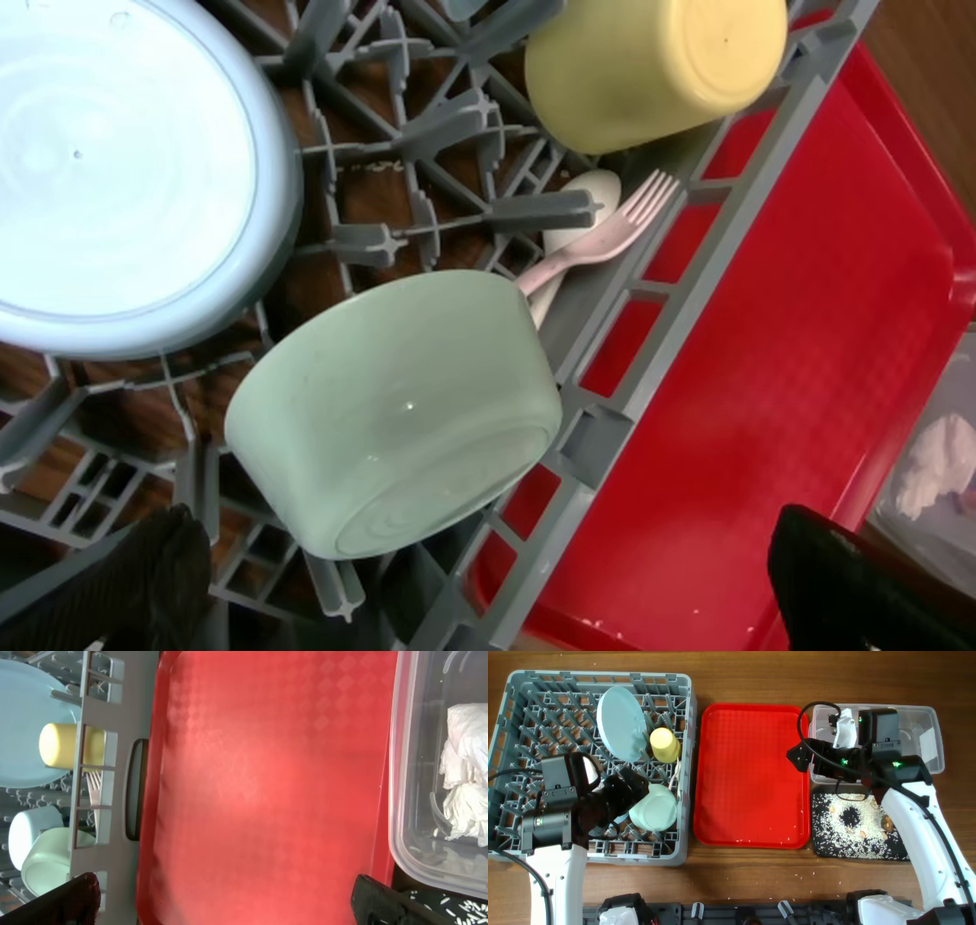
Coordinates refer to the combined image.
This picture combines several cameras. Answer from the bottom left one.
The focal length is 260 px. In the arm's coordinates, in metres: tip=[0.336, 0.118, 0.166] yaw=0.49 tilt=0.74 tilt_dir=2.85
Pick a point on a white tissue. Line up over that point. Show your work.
White tissue: pixel (468, 773)
Going straight down, the gripper lands at: (330, 838)
Error right in the image ≈ 0.091 m
Error up in the image ≈ 0.050 m
Image right, in the arm's axes = (cos(yaw), sin(yaw)) = (cos(0.49), sin(0.49)) = (0.882, 0.471)
Image up, in the arm's axes = (-sin(yaw), cos(yaw)) = (-0.471, 0.882)
Move = error right * image right + error up * image up = 0.091 * (0.882, 0.471) + 0.050 * (-0.471, 0.882) = (0.057, 0.087) m
Goal = tip + move = (0.336, 0.118) + (0.057, 0.087) = (0.393, 0.205) m
Length of the move = sqrt(0.057^2 + 0.087^2) = 0.104 m
Lined up to begin with (within 0.02 m)? 0.104 >= 0.02, so no
